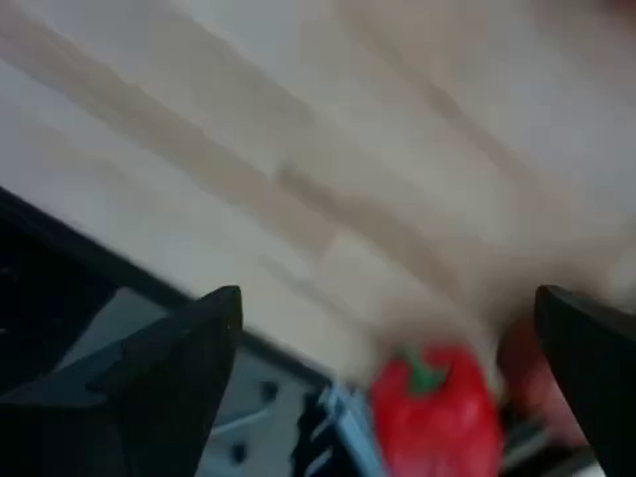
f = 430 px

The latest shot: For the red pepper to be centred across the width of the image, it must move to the left.
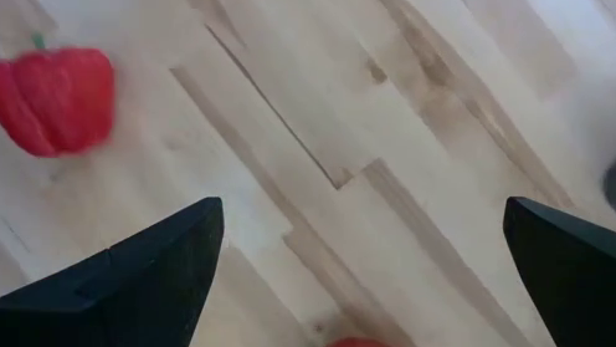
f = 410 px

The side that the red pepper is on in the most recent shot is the left.
